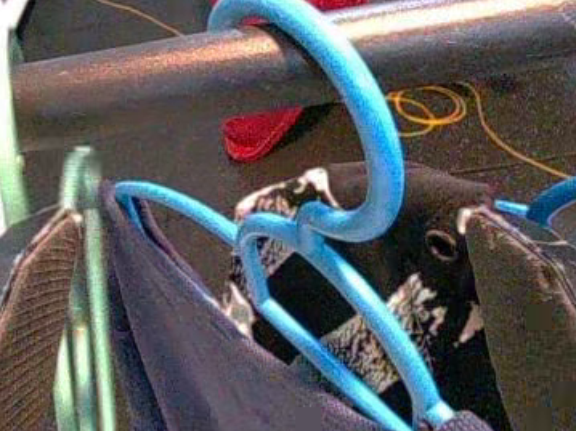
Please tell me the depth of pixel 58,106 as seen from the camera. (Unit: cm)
About 13.4 centimetres from the camera.

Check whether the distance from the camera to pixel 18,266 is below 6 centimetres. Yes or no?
no

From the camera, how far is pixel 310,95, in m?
I'd estimate 0.136 metres.

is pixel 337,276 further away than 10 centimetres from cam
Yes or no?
yes

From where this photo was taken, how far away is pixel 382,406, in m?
Roughly 0.226 metres from the viewpoint.

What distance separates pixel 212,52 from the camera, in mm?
Somewhere near 132 millimetres.

